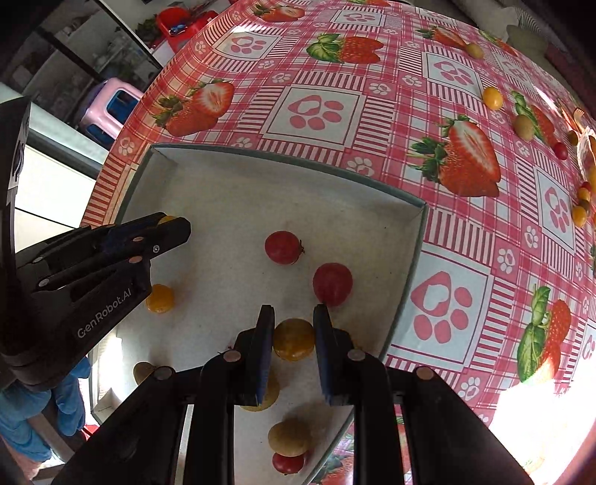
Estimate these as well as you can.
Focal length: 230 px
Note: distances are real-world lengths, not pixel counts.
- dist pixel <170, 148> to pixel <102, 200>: 8.6 cm
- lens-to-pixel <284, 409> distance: 12.6 cm
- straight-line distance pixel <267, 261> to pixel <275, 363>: 6.6 cm
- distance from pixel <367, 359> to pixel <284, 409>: 8.7 cm
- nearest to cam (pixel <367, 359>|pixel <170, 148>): Pixel <367, 359>
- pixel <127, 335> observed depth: 16.2 cm
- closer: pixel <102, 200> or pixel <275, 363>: Pixel <275, 363>
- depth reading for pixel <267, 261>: 14.5 cm
